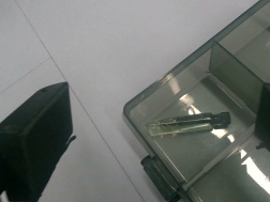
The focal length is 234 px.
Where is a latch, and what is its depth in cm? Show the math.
Location: (159, 177)
Edge pixels: (146, 156), (178, 200)
Span in the image = sqrt((178 - 146)^2 + (200 - 156)^2) = 54 px
Physical span ≈ 2.7 cm
Depth = focal length * physical span / span in the image = 234 * 2.7 / 54 = 11.7 cm
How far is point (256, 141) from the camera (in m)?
0.141
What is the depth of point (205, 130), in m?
0.150
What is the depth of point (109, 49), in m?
0.191
